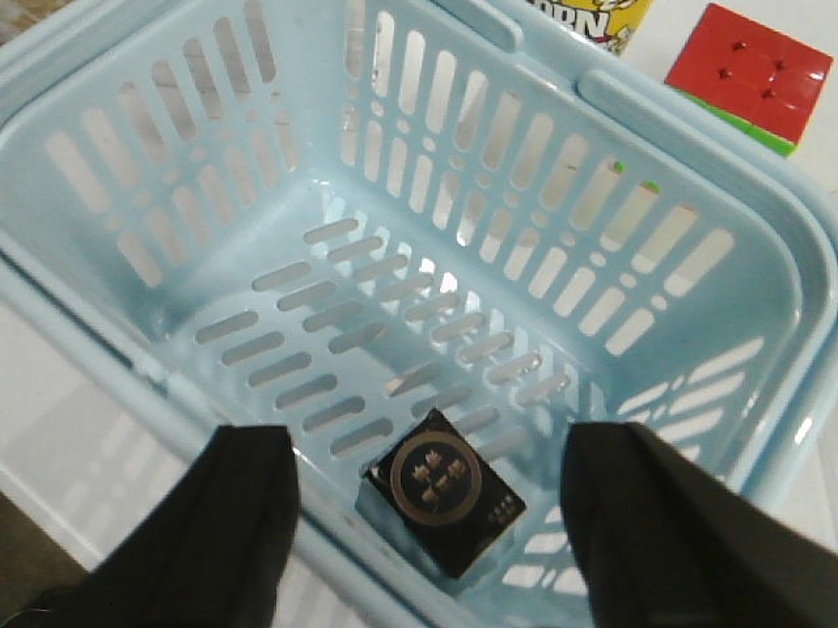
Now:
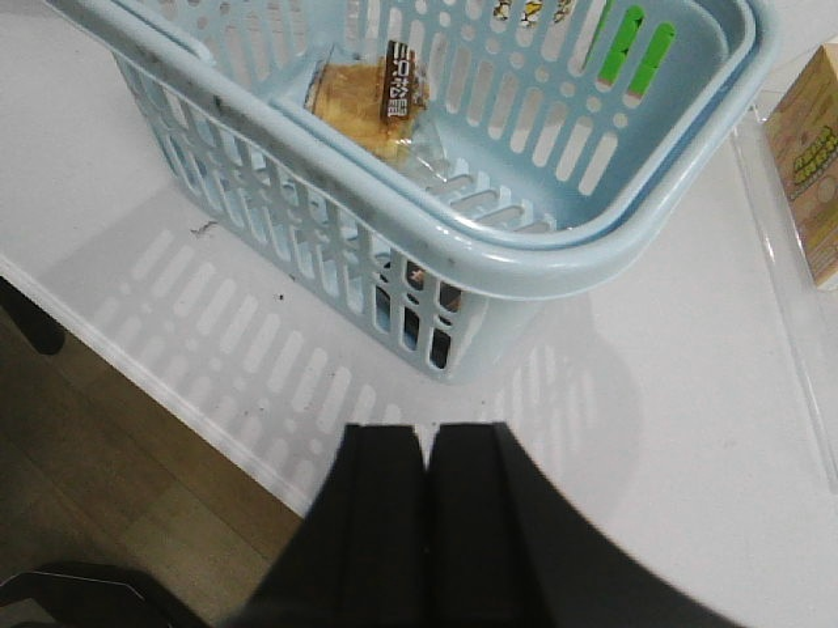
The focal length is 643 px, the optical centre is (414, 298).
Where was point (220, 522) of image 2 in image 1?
hidden
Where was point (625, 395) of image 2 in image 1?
hidden
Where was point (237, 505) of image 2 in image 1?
hidden
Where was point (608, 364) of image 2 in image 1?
hidden
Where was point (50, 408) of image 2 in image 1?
hidden
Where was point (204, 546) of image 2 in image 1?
hidden
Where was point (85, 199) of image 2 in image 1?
[51, 355]
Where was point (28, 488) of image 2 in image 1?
hidden
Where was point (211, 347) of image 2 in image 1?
hidden
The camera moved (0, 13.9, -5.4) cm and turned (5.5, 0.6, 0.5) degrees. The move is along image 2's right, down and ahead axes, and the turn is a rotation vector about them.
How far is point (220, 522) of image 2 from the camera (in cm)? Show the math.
Match in image 1: hidden, so can't triangulate
Depth by eye ≈ 108.1 cm
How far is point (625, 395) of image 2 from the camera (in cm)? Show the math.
Match in image 1: hidden, so can't triangulate
Depth by eye ≈ 39.9 cm
